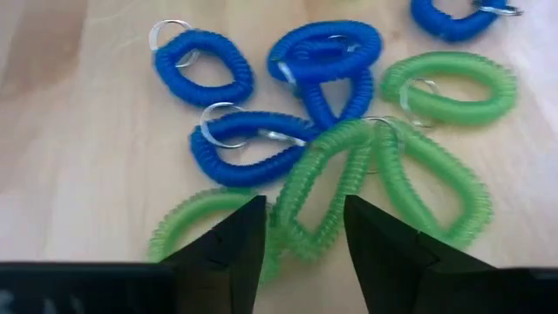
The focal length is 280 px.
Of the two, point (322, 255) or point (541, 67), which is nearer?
point (322, 255)

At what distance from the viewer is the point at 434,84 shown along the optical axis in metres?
0.136

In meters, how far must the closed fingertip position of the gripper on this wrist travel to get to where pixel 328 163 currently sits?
0.027

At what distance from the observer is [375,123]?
0.127 m

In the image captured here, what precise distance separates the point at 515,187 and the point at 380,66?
0.266 ft

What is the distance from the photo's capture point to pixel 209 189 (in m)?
0.128

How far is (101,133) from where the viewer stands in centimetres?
14.7

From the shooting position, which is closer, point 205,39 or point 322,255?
point 322,255

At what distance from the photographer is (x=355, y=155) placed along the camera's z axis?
119 millimetres

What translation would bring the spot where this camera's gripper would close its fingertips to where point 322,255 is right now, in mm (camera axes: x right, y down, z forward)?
(6, 19, 2)

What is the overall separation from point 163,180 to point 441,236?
0.120 meters

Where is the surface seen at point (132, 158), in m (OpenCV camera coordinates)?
(-0.073, -0.001, 0.139)

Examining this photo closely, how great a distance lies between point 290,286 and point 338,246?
2.4cm

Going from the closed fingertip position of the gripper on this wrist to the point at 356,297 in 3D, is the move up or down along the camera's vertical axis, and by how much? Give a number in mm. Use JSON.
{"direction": "down", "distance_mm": 33}

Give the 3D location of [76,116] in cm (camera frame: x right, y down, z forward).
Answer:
(-11.2, -2.4, 15.3)

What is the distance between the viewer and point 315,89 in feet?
0.430

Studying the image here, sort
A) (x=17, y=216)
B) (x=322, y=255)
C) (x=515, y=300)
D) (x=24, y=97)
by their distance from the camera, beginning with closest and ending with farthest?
(x=515, y=300), (x=322, y=255), (x=17, y=216), (x=24, y=97)

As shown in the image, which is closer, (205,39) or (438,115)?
(438,115)

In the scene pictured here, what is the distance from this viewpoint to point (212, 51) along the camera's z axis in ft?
0.507

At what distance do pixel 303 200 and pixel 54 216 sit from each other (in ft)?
0.385

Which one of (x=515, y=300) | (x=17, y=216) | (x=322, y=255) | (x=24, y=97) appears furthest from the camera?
(x=24, y=97)

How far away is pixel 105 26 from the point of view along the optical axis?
7.01 inches

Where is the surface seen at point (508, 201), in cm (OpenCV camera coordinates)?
(9.3, 1.7, 11.4)

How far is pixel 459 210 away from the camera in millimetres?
113

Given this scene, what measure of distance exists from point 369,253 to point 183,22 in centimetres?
16.6

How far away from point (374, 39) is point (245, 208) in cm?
10.3

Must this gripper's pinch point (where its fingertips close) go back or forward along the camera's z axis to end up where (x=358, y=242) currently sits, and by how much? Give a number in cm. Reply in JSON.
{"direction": "back", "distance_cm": 1.9}
